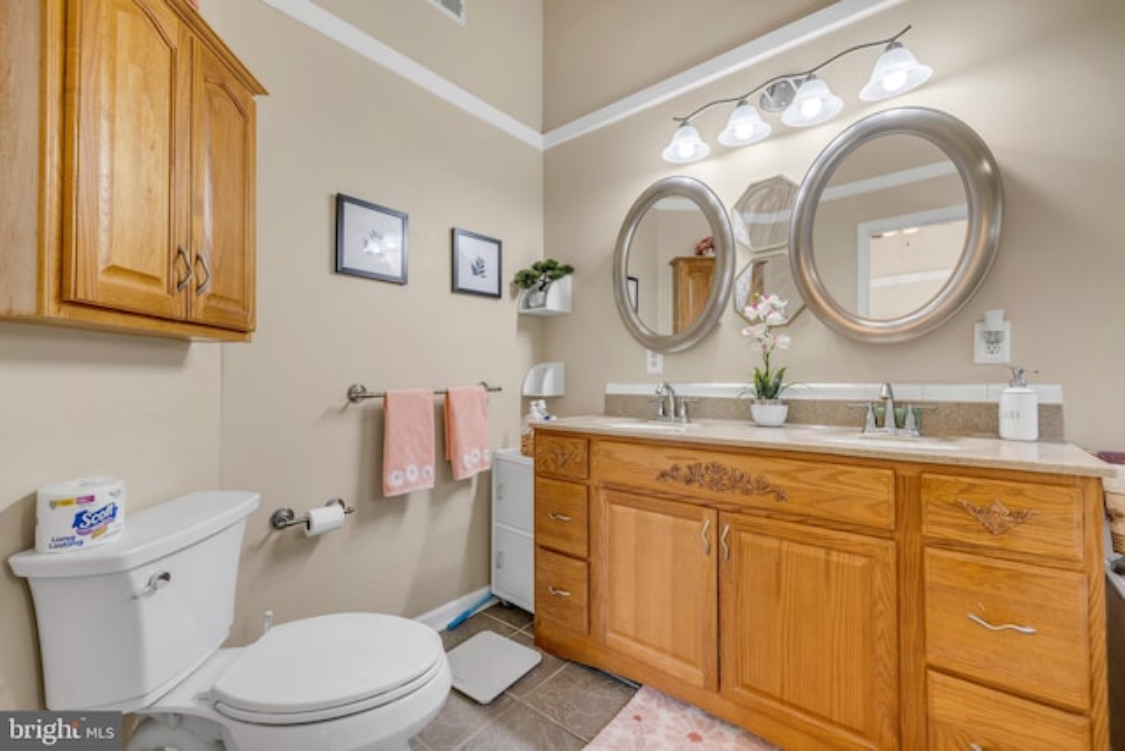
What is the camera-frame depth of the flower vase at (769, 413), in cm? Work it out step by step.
Opposite edges: (750, 413), (788, 413)
True size across the view ≈ 14.8 cm
Apparent size = 788 - 750 = 38 px
Focal length ≈ 450 px
Depth = focal length * true size / apparent size = 450 * 14.8 / 38 = 175.3 cm
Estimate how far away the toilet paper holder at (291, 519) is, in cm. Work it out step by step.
Opposite edges: (270, 525), (353, 511)
True size across the view ≈ 30.5 cm
Apparent size = sqrt((353 - 270)^2 + (525 - 511)^2) = 84 px
Depth = focal length * true size / apparent size = 450 * 30.5 / 84 = 163.4 cm
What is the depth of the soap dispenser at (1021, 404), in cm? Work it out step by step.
Opposite edges: (1017, 366), (1018, 441)
True size across the view ≈ 22.0 cm
Apparent size = sqrt((1018 - 1017)^2 + (441 - 366)^2) = 75 px
Depth = focal length * true size / apparent size = 450 * 22.0 / 75 = 132.0 cm
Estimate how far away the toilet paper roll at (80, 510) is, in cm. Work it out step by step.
Opposite edges: (35, 514), (125, 514)
True size across the view ≈ 18.6 cm
Apparent size = 125 - 35 = 90 px
Depth = focal length * true size / apparent size = 450 * 18.6 / 90 = 93.0 cm
